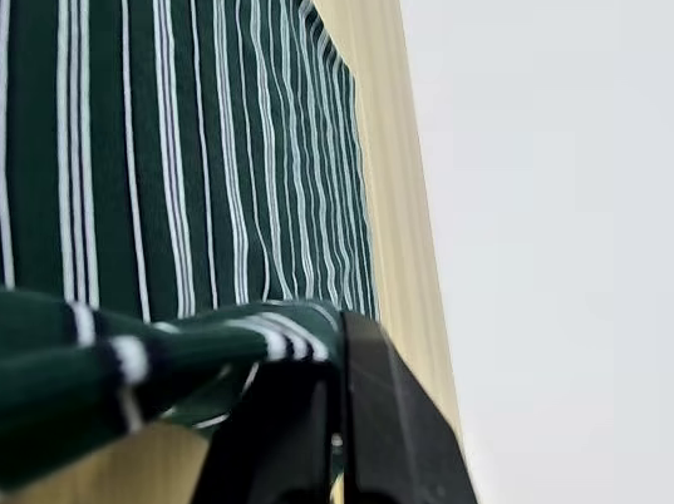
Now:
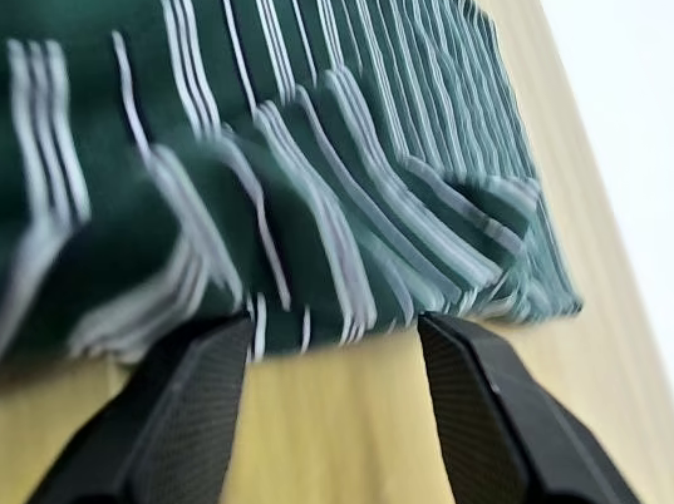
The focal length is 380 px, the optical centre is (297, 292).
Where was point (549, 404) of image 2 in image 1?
on the gripper
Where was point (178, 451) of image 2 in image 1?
on the gripper
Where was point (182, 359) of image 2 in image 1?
on the gripper
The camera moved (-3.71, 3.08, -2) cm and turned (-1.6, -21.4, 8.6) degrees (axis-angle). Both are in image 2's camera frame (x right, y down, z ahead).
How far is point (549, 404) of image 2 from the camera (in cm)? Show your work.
In image 1: it moves with the camera, so can't triangulate
Depth by eye ≈ 6.2 cm
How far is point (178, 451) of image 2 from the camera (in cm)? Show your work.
In image 1: it moves with the camera, so can't triangulate
Depth by eye ≈ 6.3 cm
